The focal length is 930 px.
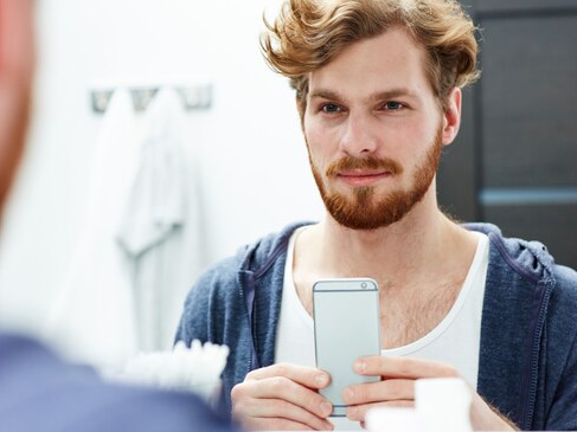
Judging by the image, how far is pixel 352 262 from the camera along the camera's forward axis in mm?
1394

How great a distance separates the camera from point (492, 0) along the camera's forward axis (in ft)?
6.59

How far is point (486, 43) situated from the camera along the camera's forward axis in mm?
2013

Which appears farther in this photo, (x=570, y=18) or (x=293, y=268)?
(x=570, y=18)

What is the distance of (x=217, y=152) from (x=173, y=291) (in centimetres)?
32

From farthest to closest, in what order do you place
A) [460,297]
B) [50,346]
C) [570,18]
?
[570,18] → [460,297] → [50,346]

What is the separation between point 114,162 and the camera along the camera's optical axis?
204cm

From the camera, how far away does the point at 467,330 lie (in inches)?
49.5

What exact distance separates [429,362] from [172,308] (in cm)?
114

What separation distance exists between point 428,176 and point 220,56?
856 mm

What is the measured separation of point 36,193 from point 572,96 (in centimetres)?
123

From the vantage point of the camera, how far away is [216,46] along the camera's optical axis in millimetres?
2073

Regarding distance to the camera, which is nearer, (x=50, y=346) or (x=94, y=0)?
(x=50, y=346)

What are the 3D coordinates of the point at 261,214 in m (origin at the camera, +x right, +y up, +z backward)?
(-0.06, 0.00, -2.05)

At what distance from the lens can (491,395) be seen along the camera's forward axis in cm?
122

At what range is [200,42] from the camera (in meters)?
2.08

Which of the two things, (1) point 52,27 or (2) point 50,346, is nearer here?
(2) point 50,346

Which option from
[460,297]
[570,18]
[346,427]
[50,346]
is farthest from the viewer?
[570,18]

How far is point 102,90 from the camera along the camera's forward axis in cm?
213

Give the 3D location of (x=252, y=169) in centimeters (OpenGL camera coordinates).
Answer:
(-8, 10, -205)

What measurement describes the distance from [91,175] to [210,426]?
189 cm

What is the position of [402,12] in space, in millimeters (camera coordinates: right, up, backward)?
(165, 295, -1346)

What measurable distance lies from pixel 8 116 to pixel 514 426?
924 mm
